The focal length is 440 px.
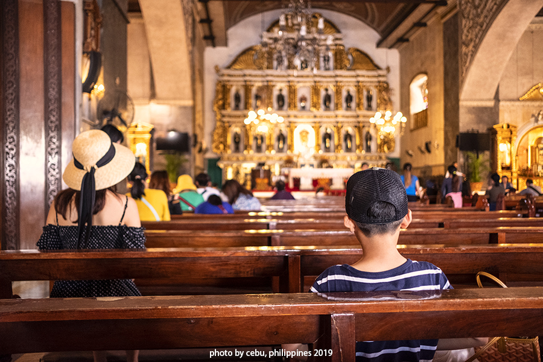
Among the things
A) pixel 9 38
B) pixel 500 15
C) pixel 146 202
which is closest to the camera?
pixel 146 202

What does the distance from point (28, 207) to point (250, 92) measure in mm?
13186

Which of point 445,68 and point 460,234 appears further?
point 445,68

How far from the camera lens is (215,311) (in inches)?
43.5

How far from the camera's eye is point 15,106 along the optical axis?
191 inches

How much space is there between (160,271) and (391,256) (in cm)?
119

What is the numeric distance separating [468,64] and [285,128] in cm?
766

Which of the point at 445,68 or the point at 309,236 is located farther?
the point at 445,68

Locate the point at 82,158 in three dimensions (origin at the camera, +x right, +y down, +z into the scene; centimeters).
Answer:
(-98, -12, 227)

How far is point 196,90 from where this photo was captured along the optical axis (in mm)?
14195

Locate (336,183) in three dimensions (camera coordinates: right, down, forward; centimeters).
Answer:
(236, 8, 1585)

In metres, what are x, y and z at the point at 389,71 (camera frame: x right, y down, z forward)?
(4.74, -4.40, 17.50)

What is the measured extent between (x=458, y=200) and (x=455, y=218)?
395 cm

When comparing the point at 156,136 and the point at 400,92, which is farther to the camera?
the point at 400,92

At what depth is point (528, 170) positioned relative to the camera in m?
13.1

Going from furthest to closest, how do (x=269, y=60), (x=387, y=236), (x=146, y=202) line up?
(x=269, y=60)
(x=146, y=202)
(x=387, y=236)

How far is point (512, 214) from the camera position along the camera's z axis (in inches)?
193

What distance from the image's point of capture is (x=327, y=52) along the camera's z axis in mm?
11828

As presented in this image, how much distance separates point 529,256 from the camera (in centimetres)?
215

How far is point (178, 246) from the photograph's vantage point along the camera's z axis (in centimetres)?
298

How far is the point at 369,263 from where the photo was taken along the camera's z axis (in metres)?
1.33

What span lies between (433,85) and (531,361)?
1401 cm

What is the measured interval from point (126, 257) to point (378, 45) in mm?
17562
